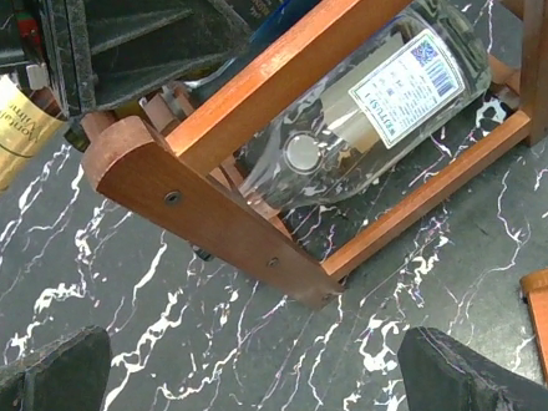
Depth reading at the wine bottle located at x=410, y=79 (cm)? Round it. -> approximately 36 cm
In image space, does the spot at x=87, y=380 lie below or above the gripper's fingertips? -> below
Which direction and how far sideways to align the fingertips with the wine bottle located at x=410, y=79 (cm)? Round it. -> 10 cm right
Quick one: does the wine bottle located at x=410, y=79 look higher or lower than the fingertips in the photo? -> higher
